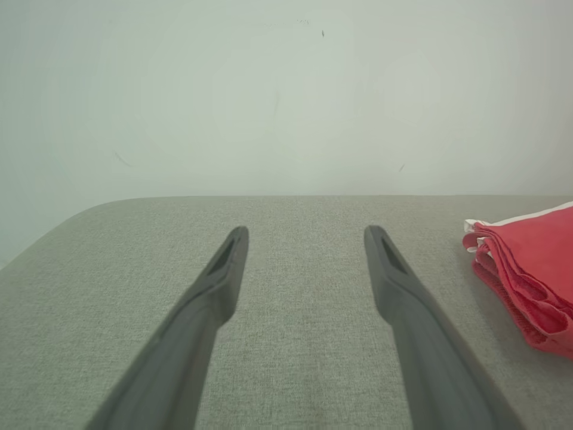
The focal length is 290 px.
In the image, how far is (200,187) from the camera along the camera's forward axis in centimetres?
64.3

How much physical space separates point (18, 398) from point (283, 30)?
1.937 feet

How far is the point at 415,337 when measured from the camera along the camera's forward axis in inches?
2.65

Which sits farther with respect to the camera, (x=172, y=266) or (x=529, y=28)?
(x=529, y=28)

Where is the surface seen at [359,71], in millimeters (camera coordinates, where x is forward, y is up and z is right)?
(548, 272, 138)

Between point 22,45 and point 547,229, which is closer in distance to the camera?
point 547,229

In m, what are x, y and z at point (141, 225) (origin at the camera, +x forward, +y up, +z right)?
(0.394, -0.014, -0.192)

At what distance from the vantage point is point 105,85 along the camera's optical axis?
1.836 ft

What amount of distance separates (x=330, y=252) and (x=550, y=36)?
2.082 feet

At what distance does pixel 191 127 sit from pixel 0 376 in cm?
48.5

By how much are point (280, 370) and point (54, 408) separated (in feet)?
0.496

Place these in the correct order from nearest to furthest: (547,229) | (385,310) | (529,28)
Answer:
(385,310), (547,229), (529,28)

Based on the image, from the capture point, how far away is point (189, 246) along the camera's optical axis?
33.8 centimetres

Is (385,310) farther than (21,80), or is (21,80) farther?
(21,80)

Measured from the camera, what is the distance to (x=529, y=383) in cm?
18.3

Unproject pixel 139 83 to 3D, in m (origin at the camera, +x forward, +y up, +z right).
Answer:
(0.559, 0.246, -0.273)

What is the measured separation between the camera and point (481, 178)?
0.634 m

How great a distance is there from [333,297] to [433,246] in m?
0.145

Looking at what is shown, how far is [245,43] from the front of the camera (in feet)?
1.744

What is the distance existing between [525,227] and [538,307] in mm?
103

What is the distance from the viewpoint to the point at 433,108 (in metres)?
0.574

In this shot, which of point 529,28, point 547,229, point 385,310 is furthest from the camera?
point 529,28

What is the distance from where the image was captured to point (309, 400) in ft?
0.603
